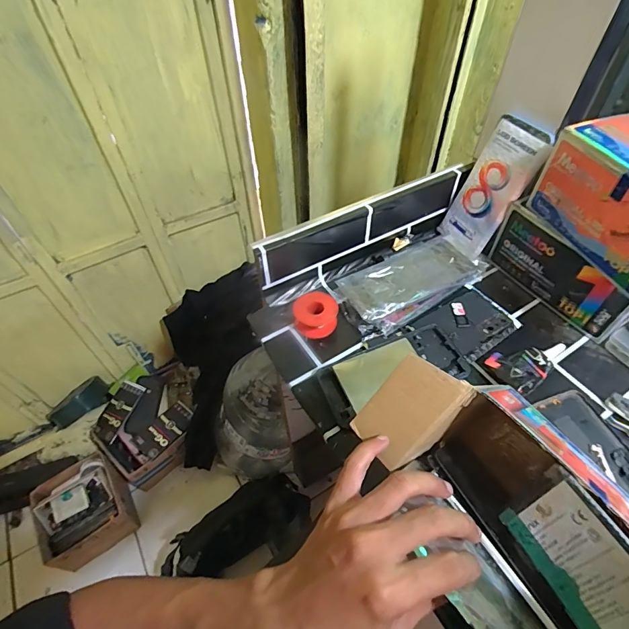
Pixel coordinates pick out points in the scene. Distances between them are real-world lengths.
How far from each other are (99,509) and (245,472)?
0.363 metres

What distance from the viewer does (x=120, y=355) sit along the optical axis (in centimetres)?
114.7

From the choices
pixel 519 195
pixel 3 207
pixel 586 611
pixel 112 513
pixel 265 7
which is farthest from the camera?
pixel 112 513

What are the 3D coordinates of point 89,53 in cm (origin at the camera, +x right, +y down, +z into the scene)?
(-41.8, -48.4, 71.3)

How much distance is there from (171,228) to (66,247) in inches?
9.27

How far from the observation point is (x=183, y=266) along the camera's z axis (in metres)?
1.073

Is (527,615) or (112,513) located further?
(112,513)

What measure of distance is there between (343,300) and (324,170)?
48.8 centimetres

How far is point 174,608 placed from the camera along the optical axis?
11.27 inches

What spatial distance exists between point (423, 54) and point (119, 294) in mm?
941

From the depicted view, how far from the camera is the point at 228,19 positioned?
0.751m

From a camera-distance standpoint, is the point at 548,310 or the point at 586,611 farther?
the point at 548,310

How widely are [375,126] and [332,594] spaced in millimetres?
934

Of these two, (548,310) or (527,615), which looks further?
(548,310)

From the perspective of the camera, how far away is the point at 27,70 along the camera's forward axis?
2.326ft

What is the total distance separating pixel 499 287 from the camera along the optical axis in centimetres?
51.1

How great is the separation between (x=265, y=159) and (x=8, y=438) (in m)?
1.079

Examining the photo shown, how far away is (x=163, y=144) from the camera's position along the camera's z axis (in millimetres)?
870

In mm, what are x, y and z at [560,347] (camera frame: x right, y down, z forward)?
(274, 37, 428)

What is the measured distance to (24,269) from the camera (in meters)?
0.845

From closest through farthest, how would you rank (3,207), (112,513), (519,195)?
(519,195) < (3,207) < (112,513)

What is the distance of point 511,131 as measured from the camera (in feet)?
1.555

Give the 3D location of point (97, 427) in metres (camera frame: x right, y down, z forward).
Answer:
(-0.619, 0.320, 1.096)
